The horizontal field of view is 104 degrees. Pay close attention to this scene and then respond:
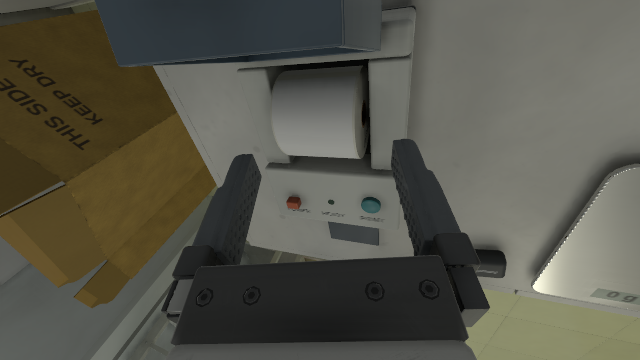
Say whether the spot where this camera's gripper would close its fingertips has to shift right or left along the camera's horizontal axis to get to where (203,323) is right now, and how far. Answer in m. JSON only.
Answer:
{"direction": "left", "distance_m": 0.030}

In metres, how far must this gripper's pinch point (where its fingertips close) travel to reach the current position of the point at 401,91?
0.12

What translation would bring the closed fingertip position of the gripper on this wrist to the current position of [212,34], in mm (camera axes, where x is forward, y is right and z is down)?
(-26, -46, -49)

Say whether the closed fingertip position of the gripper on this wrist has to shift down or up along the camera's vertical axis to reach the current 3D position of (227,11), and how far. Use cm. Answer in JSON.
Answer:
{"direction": "up", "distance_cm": 5.5}

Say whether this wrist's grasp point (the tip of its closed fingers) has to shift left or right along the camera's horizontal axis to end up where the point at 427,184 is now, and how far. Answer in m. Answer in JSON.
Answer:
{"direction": "right", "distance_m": 0.040}

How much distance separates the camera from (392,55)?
195mm

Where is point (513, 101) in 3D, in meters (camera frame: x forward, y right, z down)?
(0.255, 0.196, -0.079)

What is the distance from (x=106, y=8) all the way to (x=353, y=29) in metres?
0.11

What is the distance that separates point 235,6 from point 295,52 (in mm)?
116

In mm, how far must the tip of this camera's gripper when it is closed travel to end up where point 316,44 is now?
54

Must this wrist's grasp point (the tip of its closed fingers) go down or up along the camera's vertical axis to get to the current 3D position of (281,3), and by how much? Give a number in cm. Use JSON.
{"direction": "up", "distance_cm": 5.2}

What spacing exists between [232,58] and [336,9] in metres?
0.14

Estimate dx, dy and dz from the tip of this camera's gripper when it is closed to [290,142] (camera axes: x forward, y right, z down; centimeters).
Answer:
(11.7, -3.0, -2.6)

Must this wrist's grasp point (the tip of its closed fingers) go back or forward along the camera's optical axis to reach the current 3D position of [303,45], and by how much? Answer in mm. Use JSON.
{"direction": "back", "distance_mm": 36}

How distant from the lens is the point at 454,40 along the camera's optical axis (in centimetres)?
23.8

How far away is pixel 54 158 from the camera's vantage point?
2.273 ft

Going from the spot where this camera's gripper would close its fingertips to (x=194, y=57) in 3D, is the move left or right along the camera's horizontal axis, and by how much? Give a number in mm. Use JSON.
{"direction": "left", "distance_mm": 56}

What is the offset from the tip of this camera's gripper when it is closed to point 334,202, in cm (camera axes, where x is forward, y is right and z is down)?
(17.5, 1.6, 3.8)

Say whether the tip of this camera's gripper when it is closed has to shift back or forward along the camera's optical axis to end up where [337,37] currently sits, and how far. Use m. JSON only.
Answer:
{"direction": "back", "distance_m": 0.041}

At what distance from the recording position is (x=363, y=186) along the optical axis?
0.901 ft
